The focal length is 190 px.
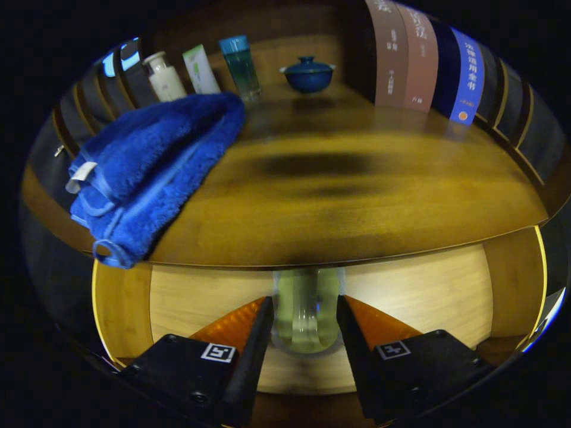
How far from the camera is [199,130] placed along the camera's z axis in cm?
13.8

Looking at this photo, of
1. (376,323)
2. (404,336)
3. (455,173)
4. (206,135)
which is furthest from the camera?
(206,135)

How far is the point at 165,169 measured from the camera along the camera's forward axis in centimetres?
12.3

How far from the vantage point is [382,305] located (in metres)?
0.175

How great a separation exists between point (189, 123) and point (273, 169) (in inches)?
3.20

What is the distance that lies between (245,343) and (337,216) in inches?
3.63

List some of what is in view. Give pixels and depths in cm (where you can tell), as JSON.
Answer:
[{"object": "open drawer", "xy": [425, 291], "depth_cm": 16.9}, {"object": "blue lidded bowl", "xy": [308, 73]}, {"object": "folded blue towel", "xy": [151, 166], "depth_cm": 11.0}, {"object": "teal bottle", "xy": [240, 66]}, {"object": "white bottle", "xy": [166, 76]}, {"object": "white-and-green tube", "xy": [201, 70]}]

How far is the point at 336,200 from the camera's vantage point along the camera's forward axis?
11.1cm

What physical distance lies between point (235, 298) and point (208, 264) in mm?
137

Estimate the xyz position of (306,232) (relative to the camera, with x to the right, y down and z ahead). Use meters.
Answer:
(0.011, 0.011, 0.103)

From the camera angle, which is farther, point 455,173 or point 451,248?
point 455,173

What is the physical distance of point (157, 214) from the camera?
0.112 meters

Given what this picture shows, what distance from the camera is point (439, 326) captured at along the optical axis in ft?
0.464

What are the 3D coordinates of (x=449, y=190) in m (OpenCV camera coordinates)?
(0.112, -0.021, 0.098)

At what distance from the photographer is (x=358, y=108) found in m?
0.174

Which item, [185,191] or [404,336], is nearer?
[404,336]

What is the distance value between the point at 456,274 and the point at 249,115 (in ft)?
1.141

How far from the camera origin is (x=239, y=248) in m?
0.106
